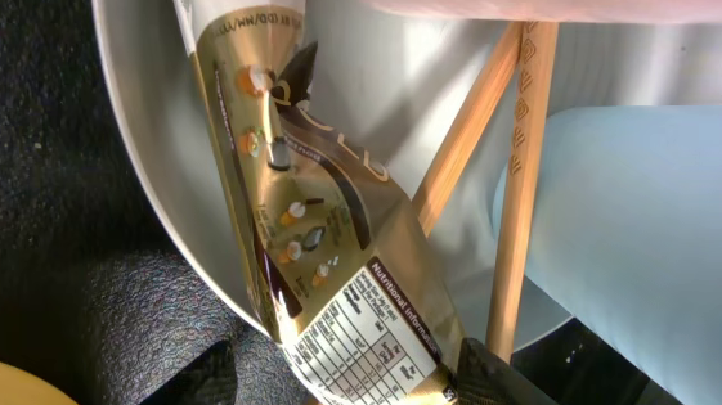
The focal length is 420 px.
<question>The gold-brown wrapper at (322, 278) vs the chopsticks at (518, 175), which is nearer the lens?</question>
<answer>The gold-brown wrapper.</answer>
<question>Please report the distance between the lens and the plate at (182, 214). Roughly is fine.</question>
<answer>0.09m.</answer>
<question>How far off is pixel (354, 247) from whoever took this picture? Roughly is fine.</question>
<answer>0.07m.</answer>
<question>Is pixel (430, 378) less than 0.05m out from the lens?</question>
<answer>No.</answer>
